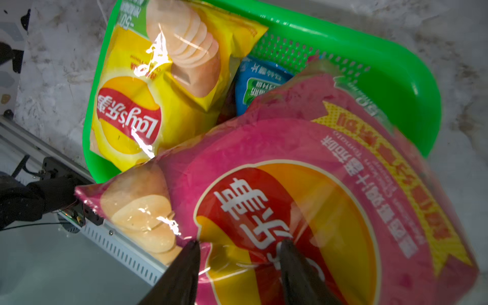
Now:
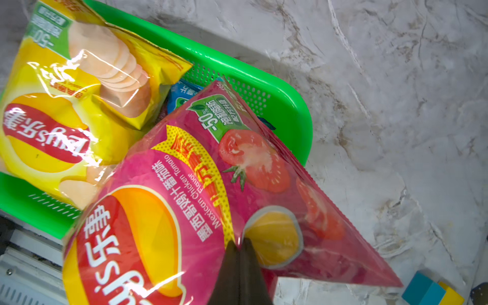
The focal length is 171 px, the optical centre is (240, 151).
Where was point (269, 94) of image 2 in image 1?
[369, 66]
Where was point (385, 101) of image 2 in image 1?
out of view
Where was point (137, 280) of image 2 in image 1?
moved
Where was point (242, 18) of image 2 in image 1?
out of view
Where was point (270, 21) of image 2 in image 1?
out of view
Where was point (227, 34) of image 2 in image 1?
out of view
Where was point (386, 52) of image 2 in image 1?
out of view
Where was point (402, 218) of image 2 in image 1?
out of view
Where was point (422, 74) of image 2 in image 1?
out of view
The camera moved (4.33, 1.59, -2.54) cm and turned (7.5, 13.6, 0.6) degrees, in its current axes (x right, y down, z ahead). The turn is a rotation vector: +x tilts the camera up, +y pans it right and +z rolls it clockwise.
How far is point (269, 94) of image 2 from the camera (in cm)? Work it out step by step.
In image 1: (369, 66)
Lens distortion: small, but non-square pixels can throw off triangulation
Depth ≈ 22.3 cm
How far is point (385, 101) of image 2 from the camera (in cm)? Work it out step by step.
In image 1: out of view, so can't triangulate
Depth ≈ 30.5 cm
